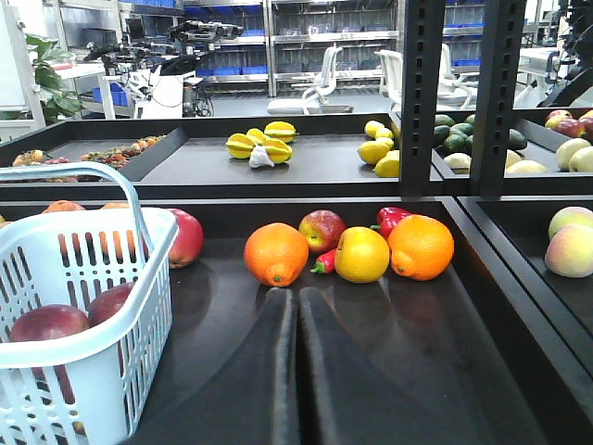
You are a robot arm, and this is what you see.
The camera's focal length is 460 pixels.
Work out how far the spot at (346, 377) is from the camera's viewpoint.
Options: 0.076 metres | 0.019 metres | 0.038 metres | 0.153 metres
0.076 metres
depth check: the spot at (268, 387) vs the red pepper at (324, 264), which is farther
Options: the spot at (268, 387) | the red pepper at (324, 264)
the red pepper at (324, 264)
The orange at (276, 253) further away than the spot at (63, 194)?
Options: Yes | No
No
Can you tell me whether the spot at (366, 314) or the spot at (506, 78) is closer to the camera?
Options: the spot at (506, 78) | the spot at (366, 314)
the spot at (366, 314)
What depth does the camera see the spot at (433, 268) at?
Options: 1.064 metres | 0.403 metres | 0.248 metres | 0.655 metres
0.655 metres
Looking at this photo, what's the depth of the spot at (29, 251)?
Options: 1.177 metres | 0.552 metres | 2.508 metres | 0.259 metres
0.552 metres
